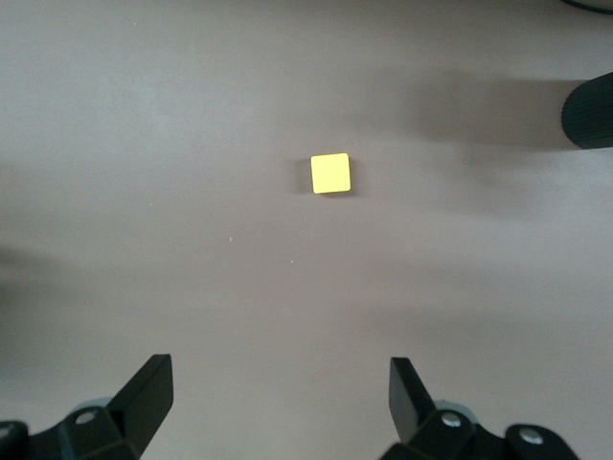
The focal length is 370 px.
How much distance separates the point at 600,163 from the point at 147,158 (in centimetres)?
65.8

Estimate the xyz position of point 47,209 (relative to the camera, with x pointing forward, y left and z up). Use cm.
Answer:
(56.2, 40.0, 3.4)

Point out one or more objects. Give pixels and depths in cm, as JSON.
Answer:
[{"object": "yellow block", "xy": [331, 173], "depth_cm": 49.3}, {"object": "black cylinder", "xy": [586, 114], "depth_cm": 46.3}]

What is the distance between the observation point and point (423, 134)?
530mm

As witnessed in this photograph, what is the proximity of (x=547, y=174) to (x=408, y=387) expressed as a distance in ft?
1.753

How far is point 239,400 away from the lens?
1.975 ft

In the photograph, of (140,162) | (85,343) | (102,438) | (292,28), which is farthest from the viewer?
(85,343)

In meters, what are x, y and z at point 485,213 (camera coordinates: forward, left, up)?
(0.545, -0.260, 0.027)

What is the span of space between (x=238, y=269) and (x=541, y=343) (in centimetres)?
48.5

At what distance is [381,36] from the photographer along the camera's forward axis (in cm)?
51.1

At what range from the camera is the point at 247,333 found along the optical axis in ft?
1.916

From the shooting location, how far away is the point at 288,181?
0.546 meters

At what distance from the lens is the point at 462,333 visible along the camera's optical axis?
573mm

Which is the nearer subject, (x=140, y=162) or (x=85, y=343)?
(x=140, y=162)

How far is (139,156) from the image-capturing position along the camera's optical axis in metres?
0.546

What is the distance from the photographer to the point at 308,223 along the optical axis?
0.555 metres

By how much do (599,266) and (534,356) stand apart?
6.57 inches

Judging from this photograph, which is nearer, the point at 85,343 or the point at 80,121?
the point at 80,121
